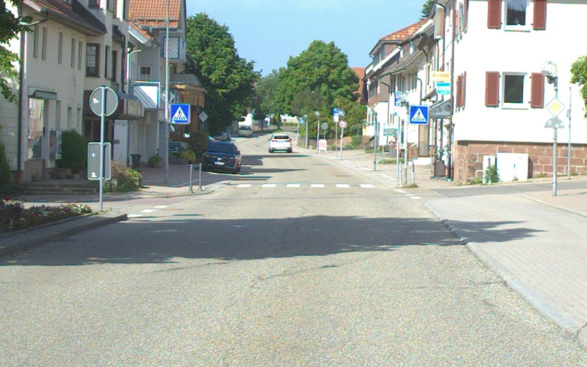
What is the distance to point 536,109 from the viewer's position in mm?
63812

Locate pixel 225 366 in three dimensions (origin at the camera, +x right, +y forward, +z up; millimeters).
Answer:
(-479, 12428, -1295)

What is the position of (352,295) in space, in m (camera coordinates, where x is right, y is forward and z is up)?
(0.64, 18.85, -1.20)

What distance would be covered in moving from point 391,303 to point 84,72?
4924 cm

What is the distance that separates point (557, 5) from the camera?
63417 millimetres

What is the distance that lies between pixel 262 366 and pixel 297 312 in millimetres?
4318

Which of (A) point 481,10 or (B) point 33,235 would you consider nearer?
(B) point 33,235

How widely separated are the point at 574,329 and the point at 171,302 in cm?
465

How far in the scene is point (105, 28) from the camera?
66.7 metres

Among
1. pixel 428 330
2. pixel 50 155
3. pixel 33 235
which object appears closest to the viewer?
pixel 428 330

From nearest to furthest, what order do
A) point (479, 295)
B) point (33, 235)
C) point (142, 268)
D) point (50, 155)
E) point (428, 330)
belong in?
point (428, 330) → point (479, 295) → point (142, 268) → point (33, 235) → point (50, 155)

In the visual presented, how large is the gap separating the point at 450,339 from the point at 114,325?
3.12 m

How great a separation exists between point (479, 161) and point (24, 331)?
55.8 m

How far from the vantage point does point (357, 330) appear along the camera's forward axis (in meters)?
15.2

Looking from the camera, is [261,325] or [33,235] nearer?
[261,325]

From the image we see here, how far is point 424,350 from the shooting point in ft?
44.5

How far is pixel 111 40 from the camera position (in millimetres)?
71335

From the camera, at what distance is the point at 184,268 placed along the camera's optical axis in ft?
75.8

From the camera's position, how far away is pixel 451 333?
48.9ft

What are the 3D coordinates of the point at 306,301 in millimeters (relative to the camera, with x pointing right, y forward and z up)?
(131, 18158, -1223)

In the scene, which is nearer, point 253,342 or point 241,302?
point 253,342

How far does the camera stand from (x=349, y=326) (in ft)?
50.7

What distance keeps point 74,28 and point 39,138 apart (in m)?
6.76
